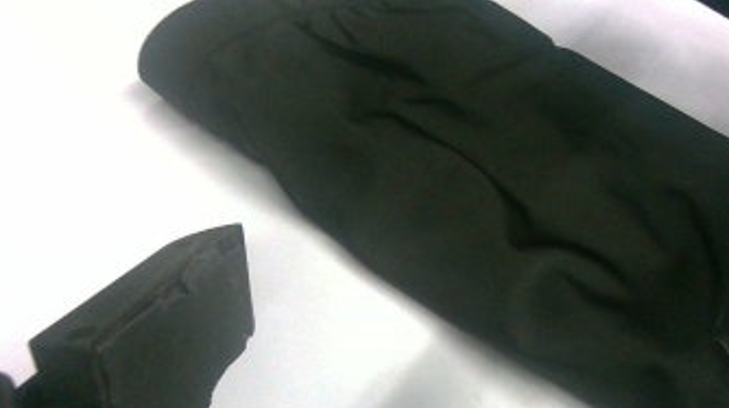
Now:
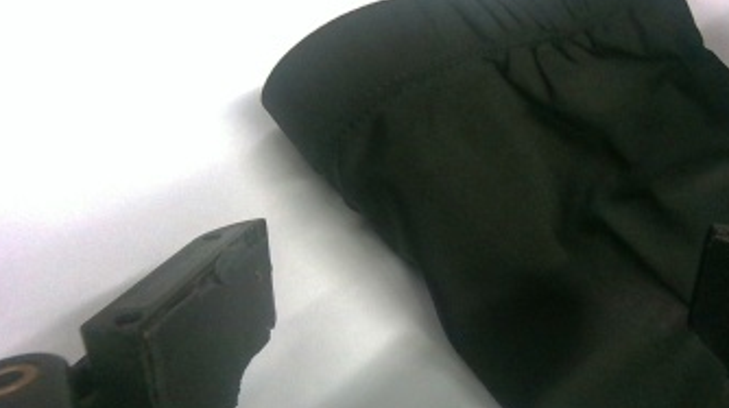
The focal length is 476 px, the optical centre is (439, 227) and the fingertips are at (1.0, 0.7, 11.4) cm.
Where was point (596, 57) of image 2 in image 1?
[390, 15]
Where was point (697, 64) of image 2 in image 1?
[483, 12]
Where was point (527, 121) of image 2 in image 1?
[326, 56]
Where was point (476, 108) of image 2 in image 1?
[286, 51]
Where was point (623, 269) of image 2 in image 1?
[412, 139]
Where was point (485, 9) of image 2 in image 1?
out of view
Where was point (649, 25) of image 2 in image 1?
out of view
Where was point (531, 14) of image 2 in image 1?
out of view
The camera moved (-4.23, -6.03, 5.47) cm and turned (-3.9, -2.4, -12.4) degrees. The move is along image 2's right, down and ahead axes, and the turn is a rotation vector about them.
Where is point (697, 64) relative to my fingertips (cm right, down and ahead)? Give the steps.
In image 1: (483, 12)
Lens distortion: small
Corrected for the turn = (483, 12) rotated by (3.9, 2.4, 12.4) degrees = (556, -12)
Parallax in x = 556 - 697 = -141 px
Pixels from centre = 556 - 439 = 117 px
Depth = (focal length * move right - pixels from centre * move ahead) / parallax = (476 * (-4.23) - 117 * 5.47) / (-141) = (-2013.48 - 639.99) / (-141) = -2653.47 / (-141) = 18.8 cm
Right of the camera = (x - centre x) * depth / focal length = (697 - 439) * 18.8 / 476 = 10.2 cm
Down from the camera = (y - centre y) * depth / focal length = (64 - 227) * 18.8 / 476 = -6.4 cm
From the fingertips = (right, down, depth) - fingertips = (10.2, -6.4, 18.8) - (1.0, 0.7, 11.4) = (9.2, -7.1, 7.4) cm
Between the fingers? no
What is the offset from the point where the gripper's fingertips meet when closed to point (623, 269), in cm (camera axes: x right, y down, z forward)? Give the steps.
In image 1: (412, 139)
Lens distortion: small
Corrected for the turn = (412, 139) rotated by (3.9, 2.4, 12.4) degrees = (455, 104)
Parallax in x = 455 - 623 = -168 px
Pixels from centre = 455 - 439 = 16 px
Depth = (focal length * move right - pixels from centre * move ahead) / parallax = (476 * (-4.23) - 16 * 5.47) / (-168) = (-2013.48 - 87.52) / (-168) = -2101 / (-168) = 12.5 cm
Right of the camera = (x - centre x) * depth / focal length = (623 - 439) * 12.5 / 476 = 4.8 cm
Down from the camera = (y - centre y) * depth / focal length = (269 - 227) * 12.5 / 476 = 1.1 cm
From the fingertips = (right, down, depth) - fingertips = (4.8, 1.1, 12.5) - (1.0, 0.7, 11.4) = (3.8, 0.4, 1.1) cm
Between the fingers? maybe
